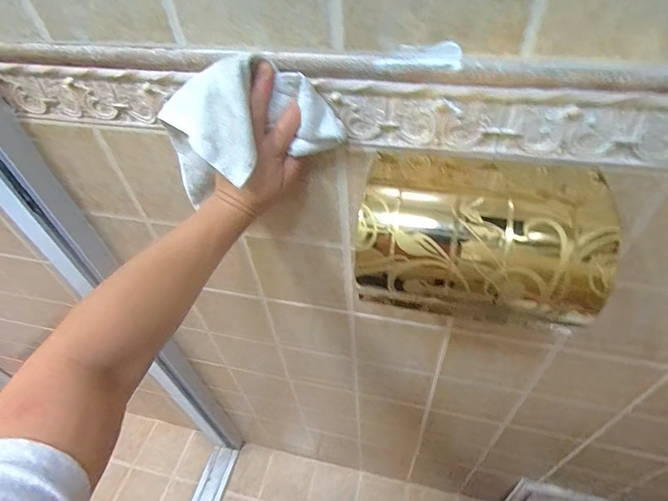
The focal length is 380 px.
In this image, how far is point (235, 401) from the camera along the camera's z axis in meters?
1.02

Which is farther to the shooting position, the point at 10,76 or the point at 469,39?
the point at 10,76

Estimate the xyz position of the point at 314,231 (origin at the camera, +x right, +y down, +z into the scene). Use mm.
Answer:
(-25, -25, 485)

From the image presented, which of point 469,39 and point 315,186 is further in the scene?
point 315,186

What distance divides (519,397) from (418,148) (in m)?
0.51

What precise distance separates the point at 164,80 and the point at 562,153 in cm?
39.1

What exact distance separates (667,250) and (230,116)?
45.7 centimetres

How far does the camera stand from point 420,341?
1.990ft

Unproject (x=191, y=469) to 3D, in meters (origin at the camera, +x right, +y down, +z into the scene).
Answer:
(-0.436, 0.668, 1.193)

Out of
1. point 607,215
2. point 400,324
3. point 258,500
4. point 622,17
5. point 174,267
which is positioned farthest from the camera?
point 258,500

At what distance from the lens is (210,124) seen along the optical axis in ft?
1.15

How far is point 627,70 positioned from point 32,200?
0.68 m

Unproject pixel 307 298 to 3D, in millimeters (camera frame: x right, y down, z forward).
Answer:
(-41, 76, 605)

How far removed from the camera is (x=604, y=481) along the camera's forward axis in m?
0.80

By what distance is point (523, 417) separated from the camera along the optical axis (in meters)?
0.69

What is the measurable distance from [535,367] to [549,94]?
43.1cm

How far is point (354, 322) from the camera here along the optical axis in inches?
24.11

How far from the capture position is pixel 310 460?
120.8 cm

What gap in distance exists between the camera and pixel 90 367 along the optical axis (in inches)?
10.95

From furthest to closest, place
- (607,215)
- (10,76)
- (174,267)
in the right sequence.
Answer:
(10,76)
(174,267)
(607,215)

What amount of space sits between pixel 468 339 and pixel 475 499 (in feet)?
2.53

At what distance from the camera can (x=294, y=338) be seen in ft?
2.30

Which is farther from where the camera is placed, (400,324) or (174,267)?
(400,324)
